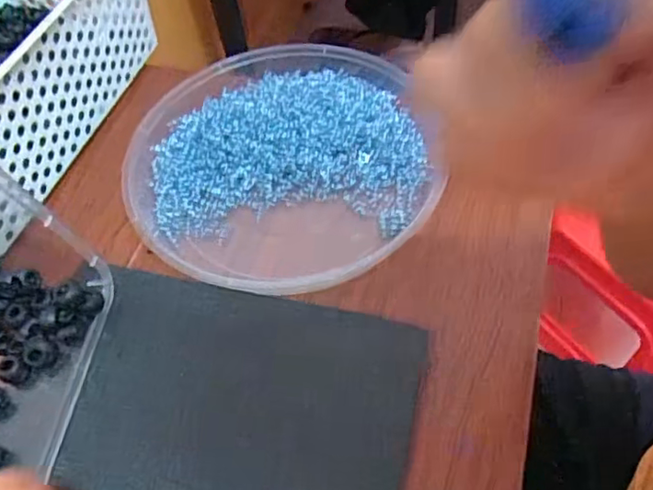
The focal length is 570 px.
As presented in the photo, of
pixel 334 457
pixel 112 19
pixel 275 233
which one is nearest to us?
pixel 334 457

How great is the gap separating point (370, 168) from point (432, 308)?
0.420 ft

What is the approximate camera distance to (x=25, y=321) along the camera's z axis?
37.6 cm

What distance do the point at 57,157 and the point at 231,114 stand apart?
14.2 centimetres

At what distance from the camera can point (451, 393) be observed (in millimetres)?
345

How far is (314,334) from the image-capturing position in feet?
1.20

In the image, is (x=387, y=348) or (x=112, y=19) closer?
(x=387, y=348)

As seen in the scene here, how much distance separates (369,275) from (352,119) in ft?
0.46

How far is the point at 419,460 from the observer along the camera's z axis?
33.3 centimetres

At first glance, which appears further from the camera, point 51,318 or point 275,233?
point 275,233

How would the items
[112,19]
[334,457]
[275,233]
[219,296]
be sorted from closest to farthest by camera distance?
[334,457] → [219,296] → [275,233] → [112,19]

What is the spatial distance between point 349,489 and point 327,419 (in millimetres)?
41

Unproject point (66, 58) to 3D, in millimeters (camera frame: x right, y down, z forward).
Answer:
(-198, -142, 442)

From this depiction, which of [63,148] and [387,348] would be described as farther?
[63,148]

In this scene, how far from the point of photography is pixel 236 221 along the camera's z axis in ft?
1.42

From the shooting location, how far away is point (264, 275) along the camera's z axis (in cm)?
40.3

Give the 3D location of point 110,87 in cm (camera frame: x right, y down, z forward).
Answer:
(-18.8, -13.7, 50.3)

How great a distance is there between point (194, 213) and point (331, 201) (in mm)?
103

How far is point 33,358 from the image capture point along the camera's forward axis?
1.164 feet

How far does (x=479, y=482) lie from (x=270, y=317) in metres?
0.16

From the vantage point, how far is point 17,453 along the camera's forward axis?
341 mm

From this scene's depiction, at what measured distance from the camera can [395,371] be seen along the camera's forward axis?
355 millimetres

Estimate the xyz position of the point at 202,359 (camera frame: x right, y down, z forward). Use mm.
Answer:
(-78, 72, 362)
